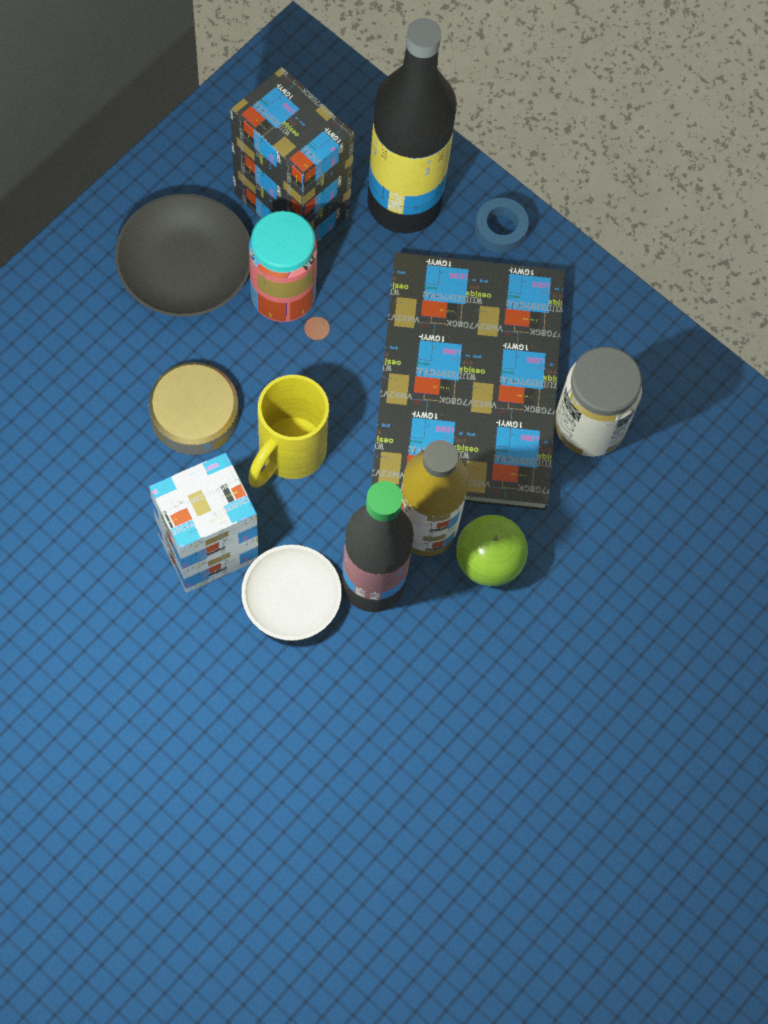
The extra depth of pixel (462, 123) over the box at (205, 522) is 1.3 m.
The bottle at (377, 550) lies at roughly 1.7 m from the camera.
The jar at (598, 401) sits 1.8 m from the camera.
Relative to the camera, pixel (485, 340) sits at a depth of 1.9 m.
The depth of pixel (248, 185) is 2.0 m.
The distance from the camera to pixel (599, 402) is 1.8 m.
